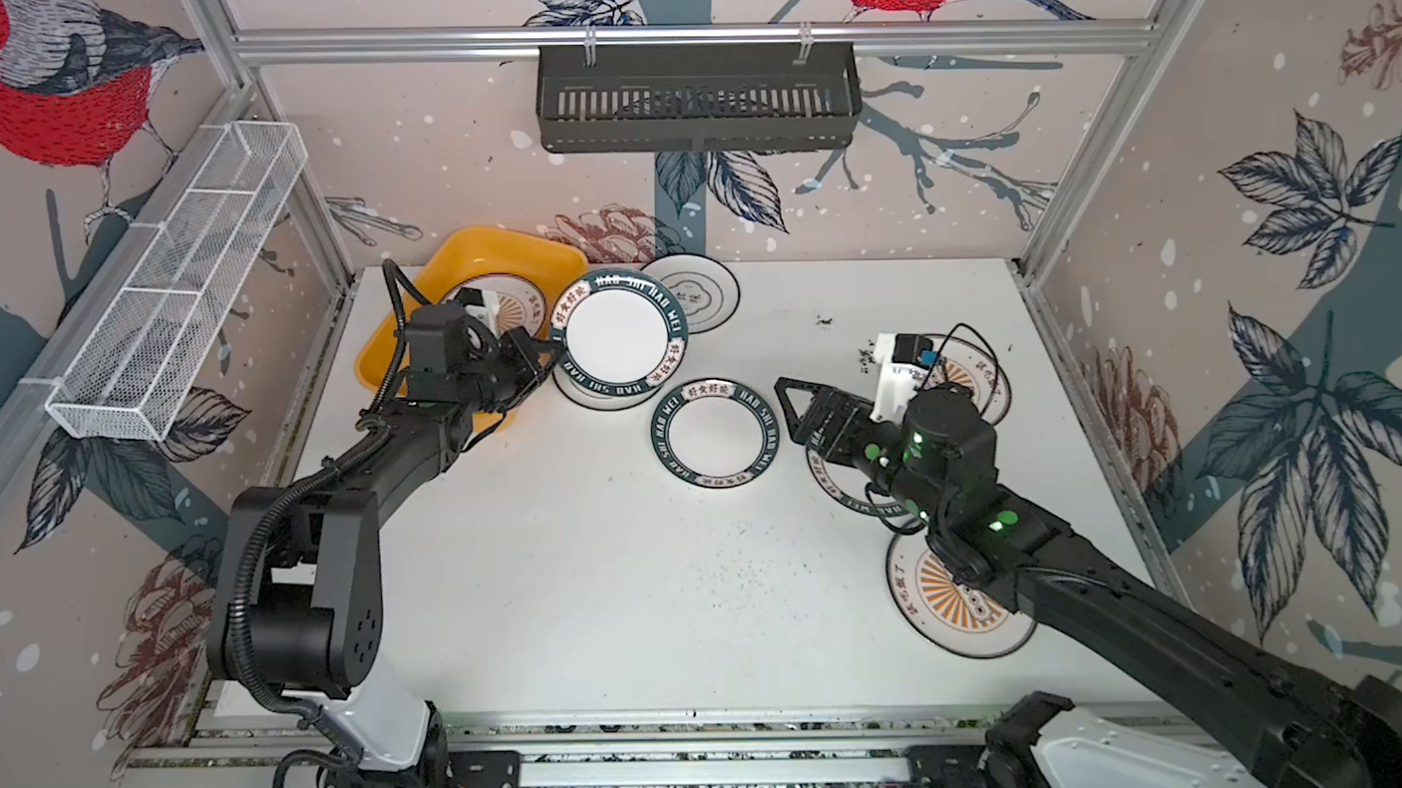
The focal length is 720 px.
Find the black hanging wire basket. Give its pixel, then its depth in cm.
(808, 97), 95.7 cm
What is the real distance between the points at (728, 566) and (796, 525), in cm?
10.9
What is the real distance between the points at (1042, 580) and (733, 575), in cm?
41.9
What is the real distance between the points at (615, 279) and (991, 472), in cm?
51.9
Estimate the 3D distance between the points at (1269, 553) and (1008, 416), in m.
0.314
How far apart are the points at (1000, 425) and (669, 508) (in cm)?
47.7
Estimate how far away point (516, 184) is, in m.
1.135
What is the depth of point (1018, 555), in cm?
56.9
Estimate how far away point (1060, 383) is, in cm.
108.6
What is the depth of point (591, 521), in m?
0.944
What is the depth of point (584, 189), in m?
1.153
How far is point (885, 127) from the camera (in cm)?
107.3
